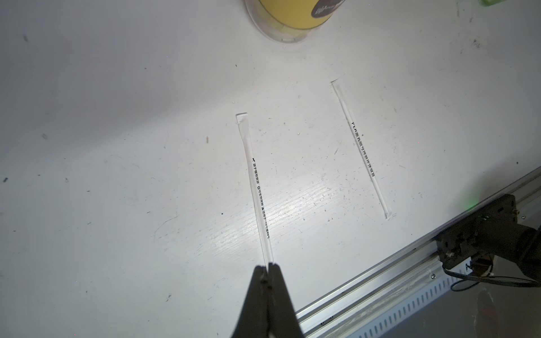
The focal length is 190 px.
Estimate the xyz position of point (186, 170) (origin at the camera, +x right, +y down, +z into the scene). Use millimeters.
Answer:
(-103, 6, 243)

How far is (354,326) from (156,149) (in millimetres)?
417

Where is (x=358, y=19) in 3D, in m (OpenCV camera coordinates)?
(0.133, -0.198, 0.276)

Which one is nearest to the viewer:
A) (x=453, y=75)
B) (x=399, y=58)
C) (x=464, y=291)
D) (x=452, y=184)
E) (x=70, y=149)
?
(x=70, y=149)

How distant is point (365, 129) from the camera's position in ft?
0.979

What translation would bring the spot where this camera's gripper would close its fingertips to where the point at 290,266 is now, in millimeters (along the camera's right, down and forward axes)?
(36, 96, 198)

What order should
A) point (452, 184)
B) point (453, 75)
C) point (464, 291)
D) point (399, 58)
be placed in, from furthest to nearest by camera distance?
point (464, 291), point (452, 184), point (453, 75), point (399, 58)

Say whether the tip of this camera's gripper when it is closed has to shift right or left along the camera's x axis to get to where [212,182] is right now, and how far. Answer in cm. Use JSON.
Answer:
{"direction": "left", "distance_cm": 7.2}

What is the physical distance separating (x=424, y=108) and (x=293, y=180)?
25.8 cm

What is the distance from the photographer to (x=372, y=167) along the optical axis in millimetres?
309

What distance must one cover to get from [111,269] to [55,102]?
7.49 inches

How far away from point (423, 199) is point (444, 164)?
72 mm

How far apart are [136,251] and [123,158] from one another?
11.1 centimetres

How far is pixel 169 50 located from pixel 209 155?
0.124 meters

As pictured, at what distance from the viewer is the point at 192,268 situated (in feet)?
0.849

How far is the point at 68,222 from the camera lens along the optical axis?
21.9 centimetres

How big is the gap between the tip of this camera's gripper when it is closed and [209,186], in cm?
17.6

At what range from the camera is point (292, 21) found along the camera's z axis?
20.2cm

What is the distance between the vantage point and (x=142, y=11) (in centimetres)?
21.4

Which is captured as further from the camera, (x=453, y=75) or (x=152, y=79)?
(x=453, y=75)

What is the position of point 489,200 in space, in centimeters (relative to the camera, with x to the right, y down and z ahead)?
(45.2, 6.7, 38.6)

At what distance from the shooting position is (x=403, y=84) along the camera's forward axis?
12.06 inches

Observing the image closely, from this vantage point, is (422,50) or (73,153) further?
(422,50)

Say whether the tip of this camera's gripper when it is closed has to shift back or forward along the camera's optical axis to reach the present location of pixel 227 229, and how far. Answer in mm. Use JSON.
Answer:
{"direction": "forward", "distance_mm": 169}

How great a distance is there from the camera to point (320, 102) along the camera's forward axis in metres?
0.276

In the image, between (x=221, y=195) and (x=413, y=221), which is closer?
(x=221, y=195)

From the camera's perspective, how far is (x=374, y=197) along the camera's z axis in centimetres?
31.6
